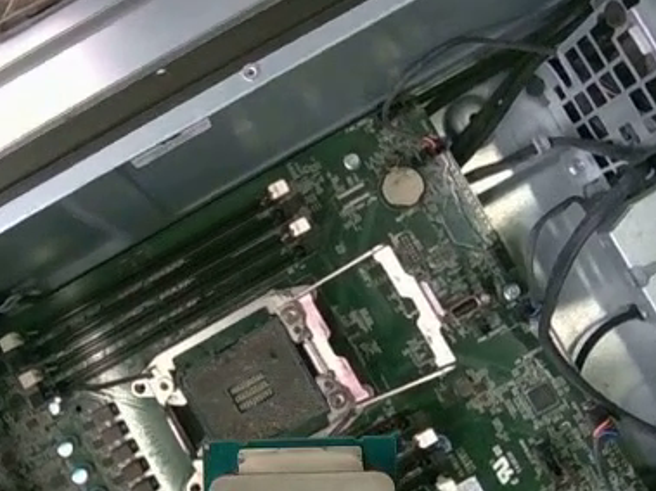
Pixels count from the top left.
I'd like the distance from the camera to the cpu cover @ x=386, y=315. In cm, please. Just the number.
33.9

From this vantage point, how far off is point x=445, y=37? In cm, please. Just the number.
30.1

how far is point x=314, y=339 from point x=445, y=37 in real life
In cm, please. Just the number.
14.7

